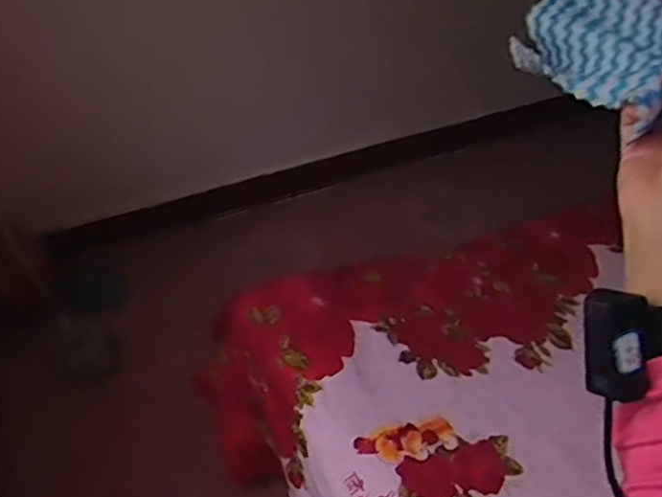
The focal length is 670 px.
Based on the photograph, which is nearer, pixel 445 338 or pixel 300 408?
pixel 300 408

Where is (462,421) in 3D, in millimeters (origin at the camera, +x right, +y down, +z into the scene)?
(238, 319, 1286)

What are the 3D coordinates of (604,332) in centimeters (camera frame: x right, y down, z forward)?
(17.2, 5.4, 45.4)

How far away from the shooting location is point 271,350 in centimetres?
133.8

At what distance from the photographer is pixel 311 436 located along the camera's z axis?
1228 millimetres

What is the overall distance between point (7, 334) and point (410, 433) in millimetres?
1253

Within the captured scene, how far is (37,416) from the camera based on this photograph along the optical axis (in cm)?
189.6

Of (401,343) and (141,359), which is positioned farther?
(141,359)

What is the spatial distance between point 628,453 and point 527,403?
0.873 metres

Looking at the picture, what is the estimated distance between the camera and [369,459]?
1186mm

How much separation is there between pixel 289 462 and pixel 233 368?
22.2cm

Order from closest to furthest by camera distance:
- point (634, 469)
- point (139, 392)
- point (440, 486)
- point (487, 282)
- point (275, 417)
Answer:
1. point (634, 469)
2. point (440, 486)
3. point (275, 417)
4. point (487, 282)
5. point (139, 392)

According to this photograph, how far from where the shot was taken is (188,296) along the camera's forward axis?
2355mm

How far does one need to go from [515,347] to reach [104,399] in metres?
1.238

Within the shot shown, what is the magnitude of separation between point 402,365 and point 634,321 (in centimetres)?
91.3

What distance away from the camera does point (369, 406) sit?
1.277 m

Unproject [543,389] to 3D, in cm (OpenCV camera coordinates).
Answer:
(40.2, 26.9, 135.3)

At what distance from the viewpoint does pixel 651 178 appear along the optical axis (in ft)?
1.576

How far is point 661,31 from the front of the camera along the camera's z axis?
1.895 feet

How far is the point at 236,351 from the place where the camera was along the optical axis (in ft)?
4.574

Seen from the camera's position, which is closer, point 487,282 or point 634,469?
point 634,469

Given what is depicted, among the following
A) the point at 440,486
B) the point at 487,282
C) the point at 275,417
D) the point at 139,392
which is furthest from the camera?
the point at 139,392

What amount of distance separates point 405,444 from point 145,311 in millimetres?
1334
